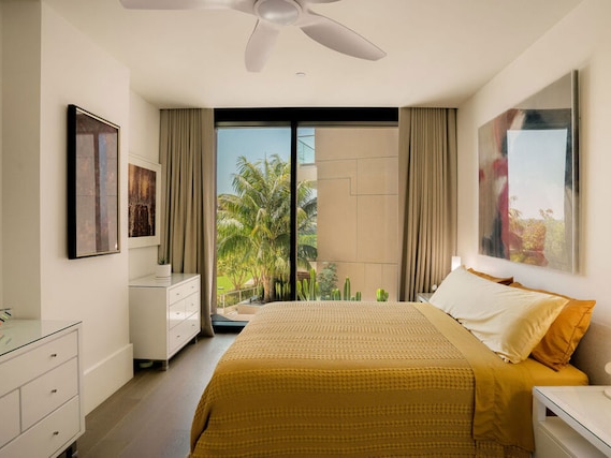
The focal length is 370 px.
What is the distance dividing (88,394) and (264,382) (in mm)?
1647

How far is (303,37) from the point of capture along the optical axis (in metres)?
2.60

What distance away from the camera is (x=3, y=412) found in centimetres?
165

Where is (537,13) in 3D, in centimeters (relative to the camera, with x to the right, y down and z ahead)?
(146, -136, 223)

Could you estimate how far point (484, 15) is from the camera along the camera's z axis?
2.27 m

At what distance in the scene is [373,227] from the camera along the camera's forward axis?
455 cm

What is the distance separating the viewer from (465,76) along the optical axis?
126 inches

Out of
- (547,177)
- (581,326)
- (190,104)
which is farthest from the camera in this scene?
(190,104)

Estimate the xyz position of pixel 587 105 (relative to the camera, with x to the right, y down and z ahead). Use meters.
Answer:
(1.66, -0.72, 2.07)

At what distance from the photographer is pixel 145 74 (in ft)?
10.7

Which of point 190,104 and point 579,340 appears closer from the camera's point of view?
point 579,340

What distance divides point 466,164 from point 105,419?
3848 millimetres

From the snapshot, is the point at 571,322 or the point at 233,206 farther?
the point at 233,206

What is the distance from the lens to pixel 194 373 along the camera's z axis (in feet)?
10.5

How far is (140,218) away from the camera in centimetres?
375

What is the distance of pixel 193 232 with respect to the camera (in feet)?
13.8

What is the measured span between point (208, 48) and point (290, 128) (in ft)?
5.46

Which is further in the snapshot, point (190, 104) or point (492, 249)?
point (190, 104)

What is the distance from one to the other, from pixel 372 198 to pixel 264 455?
3.36 m

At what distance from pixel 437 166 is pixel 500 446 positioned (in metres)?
3.02

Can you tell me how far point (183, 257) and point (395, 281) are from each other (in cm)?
253

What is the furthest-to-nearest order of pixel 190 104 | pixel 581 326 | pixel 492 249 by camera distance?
pixel 190 104 → pixel 492 249 → pixel 581 326

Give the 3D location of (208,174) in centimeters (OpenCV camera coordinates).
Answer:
(-110, -62, 421)
